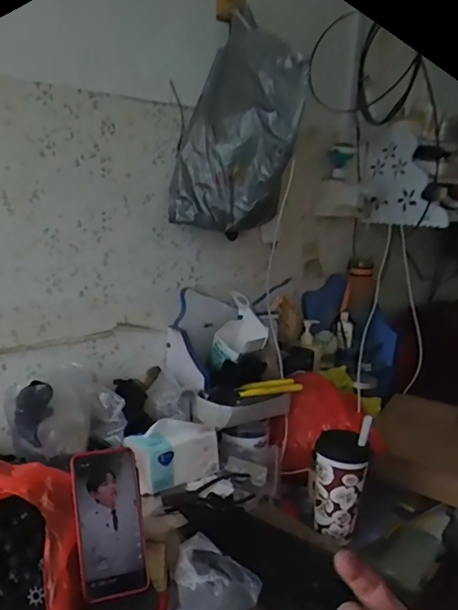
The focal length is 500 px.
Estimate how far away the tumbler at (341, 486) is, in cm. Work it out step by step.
Opposite edges: (367, 415), (338, 541)
Physical span parallel to the image plane ≈ 21.9 cm
Apparent span = sqrt((367 - 338)^2 + (541 - 415)^2) = 129 px
Depth = focal length * physical span / apparent span = 500 * 21.9 / 129 = 84.9 cm
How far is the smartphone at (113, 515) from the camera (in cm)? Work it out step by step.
Opposite edges: (101, 450), (115, 599)
Physical span parallel to the image plane ≈ 17.5 cm
Apparent span = sqrt((115 - 101)^2 + (599 - 450)^2) = 150 px
Depth = focal length * physical span / apparent span = 500 * 17.5 / 150 = 58.3 cm
